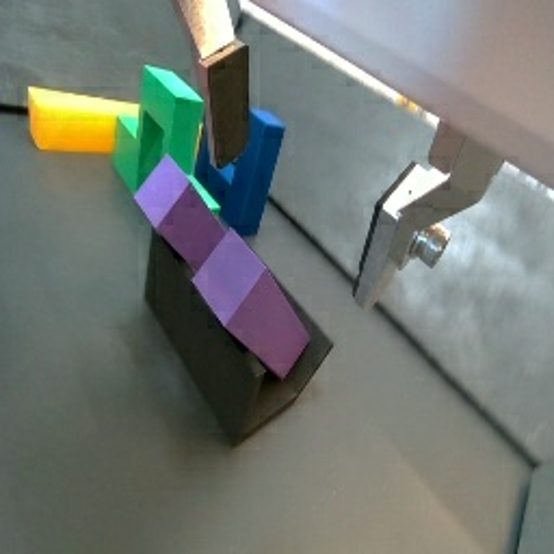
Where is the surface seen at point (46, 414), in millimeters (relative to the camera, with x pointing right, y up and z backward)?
(-121, -55, -181)

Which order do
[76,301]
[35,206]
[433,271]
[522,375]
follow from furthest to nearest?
[433,271], [522,375], [35,206], [76,301]

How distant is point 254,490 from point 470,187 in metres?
0.165

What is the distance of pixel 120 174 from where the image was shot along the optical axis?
14.96 inches

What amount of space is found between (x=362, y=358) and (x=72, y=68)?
0.437m

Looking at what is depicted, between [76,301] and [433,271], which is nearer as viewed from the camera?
[76,301]

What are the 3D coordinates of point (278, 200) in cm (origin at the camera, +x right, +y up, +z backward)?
(1.1, 8.3, -47.4)

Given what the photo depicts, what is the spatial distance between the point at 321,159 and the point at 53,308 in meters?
0.359

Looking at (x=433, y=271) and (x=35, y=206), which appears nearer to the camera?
(x=35, y=206)

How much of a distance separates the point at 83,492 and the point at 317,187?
377 millimetres

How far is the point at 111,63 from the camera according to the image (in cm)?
46.1

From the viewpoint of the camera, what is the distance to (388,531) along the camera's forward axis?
207 millimetres

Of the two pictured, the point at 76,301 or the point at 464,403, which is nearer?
the point at 76,301

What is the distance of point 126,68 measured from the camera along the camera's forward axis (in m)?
0.475

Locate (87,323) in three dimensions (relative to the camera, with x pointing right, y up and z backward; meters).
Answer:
(-0.125, -0.023, -0.231)

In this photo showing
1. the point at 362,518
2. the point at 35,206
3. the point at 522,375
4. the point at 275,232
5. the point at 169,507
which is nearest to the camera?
the point at 169,507

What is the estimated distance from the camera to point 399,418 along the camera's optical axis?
0.279 metres

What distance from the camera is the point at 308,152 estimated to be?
486mm

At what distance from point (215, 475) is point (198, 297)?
0.080 meters

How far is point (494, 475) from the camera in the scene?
27.5 centimetres

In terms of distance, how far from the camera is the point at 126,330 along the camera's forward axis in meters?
0.239

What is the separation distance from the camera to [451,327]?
13.87 inches

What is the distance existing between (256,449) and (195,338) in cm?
6.6
